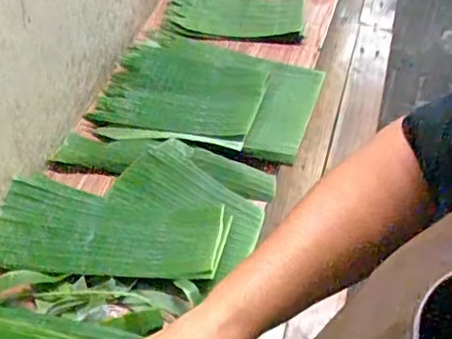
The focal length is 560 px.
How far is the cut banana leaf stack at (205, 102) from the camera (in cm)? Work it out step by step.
Opposite edges: (112, 76), (309, 121)
Actual span ≈ 30.9 cm
Apparent span = √((309 − 112)² + (121 − 76)²) = 202 px
Distance from the camera = focal length × actual span ÷ apparent span = 560 × 30.9 ÷ 202 = 85.7 cm
